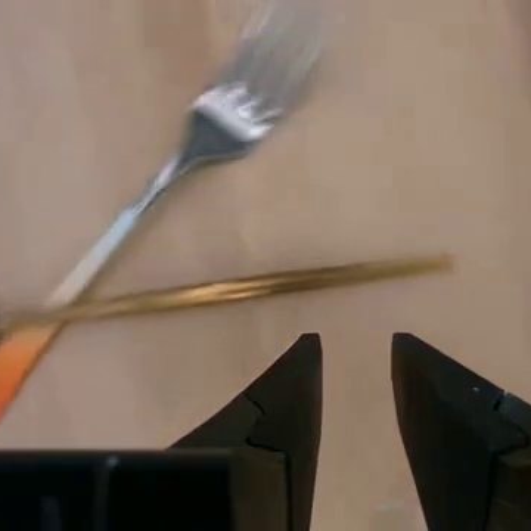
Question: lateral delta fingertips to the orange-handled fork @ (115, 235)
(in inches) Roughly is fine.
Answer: left: 3 in

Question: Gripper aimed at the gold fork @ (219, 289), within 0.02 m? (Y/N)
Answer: N

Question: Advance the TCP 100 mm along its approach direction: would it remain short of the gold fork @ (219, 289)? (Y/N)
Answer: N

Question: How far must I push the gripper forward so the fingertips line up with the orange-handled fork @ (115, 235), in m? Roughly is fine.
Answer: 0.06 m

